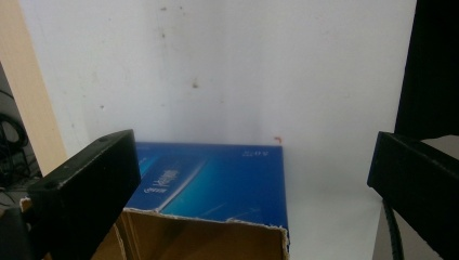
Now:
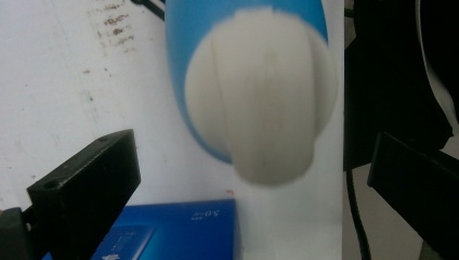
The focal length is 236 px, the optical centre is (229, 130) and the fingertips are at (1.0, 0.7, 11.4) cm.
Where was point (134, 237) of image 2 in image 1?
[189, 162]
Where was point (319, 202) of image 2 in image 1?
[363, 163]
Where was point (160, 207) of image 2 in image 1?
[211, 146]
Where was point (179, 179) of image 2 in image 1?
[232, 120]
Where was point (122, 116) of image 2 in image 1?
[189, 54]
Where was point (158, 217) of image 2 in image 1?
[209, 152]
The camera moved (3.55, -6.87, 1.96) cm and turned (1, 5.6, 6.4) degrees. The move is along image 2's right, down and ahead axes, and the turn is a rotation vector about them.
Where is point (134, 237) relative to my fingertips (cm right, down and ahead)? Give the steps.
Match in image 1: (189, 162)
Lens distortion: small
Corrected for the turn = (189, 162) rotated by (-1, -5.6, -6.4) degrees = (169, 173)
Disparity in y = 173 - 237 = -64 px
Pixels from centre = 173 - 130 = 43 px
Depth = (focal length * move down - pixels from centre * move ahead) / disparity = (236 * (-6.87) - 43 * 1.96) / (-64) = (-1621.32 - 84.28) / (-64) = -1705.6 / (-64) = 26.6 cm
Right of the camera ≈ -10.8 cm
Down from the camera ≈ 12.2 cm
Offset = (right, down, depth) - fingertips = (-10.8, 12.2, 26.6) - (1.0, 0.7, 11.4) = (-11.8, 11.5, 15.2) cm
Between the fingers? no
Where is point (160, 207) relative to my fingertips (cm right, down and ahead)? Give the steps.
Match in image 1: (211, 146)
Lens distortion: small
Corrected for the turn = (211, 146) rotated by (-1, -5.6, -6.4) degrees = (190, 154)
Disparity in y = 154 - 207 = -53 px
Pixels from centre = 154 - 130 = 24 px
Depth = (focal length * move down - pixels from centre * move ahead) / disparity = (236 * (-6.87) - 24 * 1.96) / (-53) = (-1621.32 - 47.04) / (-53) = -1668.36 / (-53) = 31.5 cm
Right of the camera ≈ -9.3 cm
Down from the camera ≈ 10.4 cm
Offset = (right, down, depth) - fingertips = (-9.3, 10.4, 31.5) - (1.0, 0.7, 11.4) = (-10.3, 9.7, 20.1) cm
Between the fingers? no
